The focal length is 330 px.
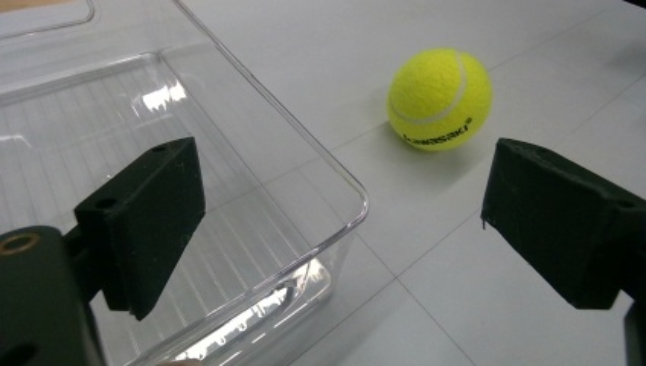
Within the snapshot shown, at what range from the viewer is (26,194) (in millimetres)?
182

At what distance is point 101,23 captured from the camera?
304mm

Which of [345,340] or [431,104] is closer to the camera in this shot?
[345,340]

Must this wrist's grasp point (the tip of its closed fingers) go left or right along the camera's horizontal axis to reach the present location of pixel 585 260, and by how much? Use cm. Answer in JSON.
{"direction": "right", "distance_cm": 4.8}

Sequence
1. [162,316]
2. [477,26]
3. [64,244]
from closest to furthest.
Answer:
[64,244]
[162,316]
[477,26]

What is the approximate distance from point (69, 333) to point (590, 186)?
9.1cm

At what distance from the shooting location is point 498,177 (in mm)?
87

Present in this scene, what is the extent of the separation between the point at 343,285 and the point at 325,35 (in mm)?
251

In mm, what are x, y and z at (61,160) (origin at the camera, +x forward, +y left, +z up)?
(199, 159, 14)

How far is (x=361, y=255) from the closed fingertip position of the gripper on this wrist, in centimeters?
8.8

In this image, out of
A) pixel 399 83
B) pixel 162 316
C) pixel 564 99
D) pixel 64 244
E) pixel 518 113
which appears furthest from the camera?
pixel 564 99

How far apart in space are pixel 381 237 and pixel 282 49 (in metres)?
0.20

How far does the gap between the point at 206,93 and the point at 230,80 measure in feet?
0.31

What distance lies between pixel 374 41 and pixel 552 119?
6.90 inches

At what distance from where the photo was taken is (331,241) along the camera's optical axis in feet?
0.33

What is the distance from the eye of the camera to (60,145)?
8.13 inches

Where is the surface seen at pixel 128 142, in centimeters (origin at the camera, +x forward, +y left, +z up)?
(21.4, 12.6, 2.6)

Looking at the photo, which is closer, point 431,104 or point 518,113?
point 431,104

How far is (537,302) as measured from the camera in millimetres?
176

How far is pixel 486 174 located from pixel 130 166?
0.22m

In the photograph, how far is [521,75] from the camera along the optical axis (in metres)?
0.32

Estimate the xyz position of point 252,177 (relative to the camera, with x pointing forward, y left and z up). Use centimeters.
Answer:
(20.6, 4.4, 0.4)

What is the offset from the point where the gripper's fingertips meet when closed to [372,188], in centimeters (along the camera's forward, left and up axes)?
(10.4, -2.7, -0.8)

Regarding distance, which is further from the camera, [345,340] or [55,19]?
[55,19]

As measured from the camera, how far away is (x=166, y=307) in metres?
0.15

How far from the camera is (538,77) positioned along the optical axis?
1.051 ft

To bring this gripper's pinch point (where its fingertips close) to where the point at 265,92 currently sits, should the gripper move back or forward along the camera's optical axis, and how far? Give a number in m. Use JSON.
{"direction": "forward", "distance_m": 0.036}
